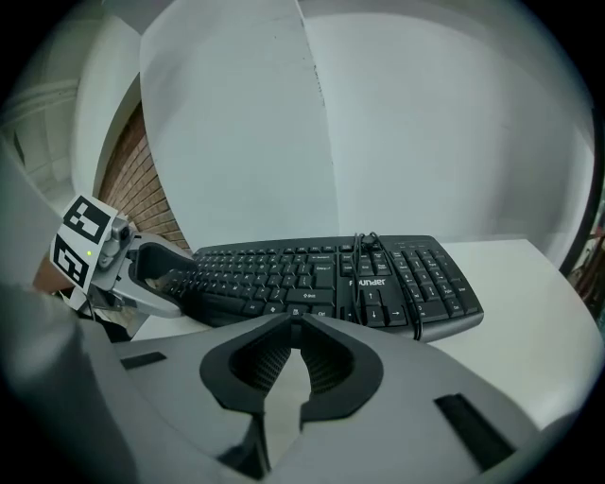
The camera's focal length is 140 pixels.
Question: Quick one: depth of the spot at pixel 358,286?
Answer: 13.4 cm

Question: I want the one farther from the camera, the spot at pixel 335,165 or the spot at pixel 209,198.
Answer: the spot at pixel 209,198

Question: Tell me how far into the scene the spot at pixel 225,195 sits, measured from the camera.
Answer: 23.7 cm

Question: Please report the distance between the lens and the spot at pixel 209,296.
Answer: 15.4 cm

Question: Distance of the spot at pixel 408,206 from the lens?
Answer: 17.7 cm

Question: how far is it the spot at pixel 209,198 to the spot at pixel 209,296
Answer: 19.7 cm

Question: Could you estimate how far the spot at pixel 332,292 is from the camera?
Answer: 13.7 cm

